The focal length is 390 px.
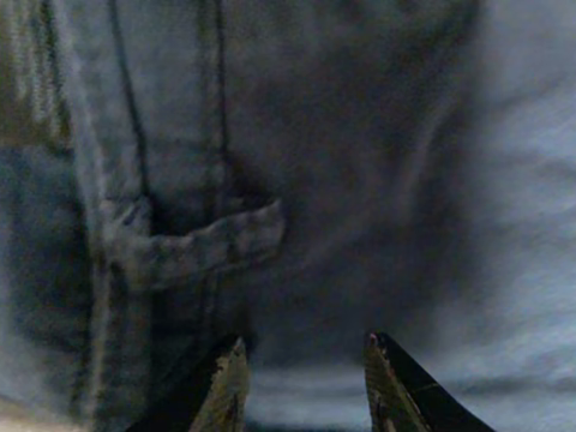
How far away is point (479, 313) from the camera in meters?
0.111

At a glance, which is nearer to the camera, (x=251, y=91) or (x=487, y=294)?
(x=251, y=91)

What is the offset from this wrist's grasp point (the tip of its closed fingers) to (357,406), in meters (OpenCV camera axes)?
(0.015, 0.018, 0.010)

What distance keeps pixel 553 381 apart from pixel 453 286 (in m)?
0.056

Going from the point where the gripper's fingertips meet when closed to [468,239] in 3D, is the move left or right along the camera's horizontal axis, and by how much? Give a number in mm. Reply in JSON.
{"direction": "right", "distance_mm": 46}

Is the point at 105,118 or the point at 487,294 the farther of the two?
the point at 487,294

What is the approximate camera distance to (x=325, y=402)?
0.104 metres

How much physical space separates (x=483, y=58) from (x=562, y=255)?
0.064 m

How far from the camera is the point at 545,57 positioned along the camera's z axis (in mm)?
99

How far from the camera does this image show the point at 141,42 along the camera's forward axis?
8.2cm

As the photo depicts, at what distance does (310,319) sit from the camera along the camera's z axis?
10.0cm

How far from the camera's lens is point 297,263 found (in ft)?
0.318

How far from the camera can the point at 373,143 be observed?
94mm

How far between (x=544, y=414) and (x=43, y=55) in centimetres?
17.1

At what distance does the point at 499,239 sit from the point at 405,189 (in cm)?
3.4

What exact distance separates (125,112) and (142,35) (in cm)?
1.6

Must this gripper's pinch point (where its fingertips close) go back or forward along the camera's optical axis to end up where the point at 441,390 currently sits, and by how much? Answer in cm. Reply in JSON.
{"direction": "back", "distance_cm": 3.0}

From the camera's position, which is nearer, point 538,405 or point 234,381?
point 234,381

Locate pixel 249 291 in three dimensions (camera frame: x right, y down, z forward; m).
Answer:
(-0.009, 0.018, 0.096)

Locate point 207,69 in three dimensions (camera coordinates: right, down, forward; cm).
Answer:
(-1.7, -3.2, 8.5)

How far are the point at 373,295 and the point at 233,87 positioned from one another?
62 millimetres

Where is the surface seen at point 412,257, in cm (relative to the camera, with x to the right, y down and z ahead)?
(3.3, 1.1, 10.3)

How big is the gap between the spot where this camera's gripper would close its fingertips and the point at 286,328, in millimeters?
8

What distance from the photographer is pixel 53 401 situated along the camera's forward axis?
84 mm

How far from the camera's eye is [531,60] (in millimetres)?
99
